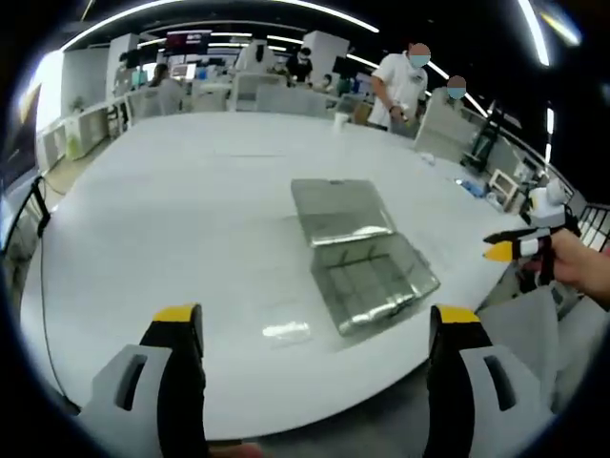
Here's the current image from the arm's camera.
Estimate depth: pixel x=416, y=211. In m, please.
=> Around 0.496 m.
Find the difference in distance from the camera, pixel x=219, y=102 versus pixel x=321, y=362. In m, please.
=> Looks like 1.753 m.
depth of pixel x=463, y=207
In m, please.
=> The depth is 0.633 m.
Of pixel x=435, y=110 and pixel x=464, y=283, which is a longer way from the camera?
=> The more distant is pixel x=435, y=110.
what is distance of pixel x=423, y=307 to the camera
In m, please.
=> 0.267 m.
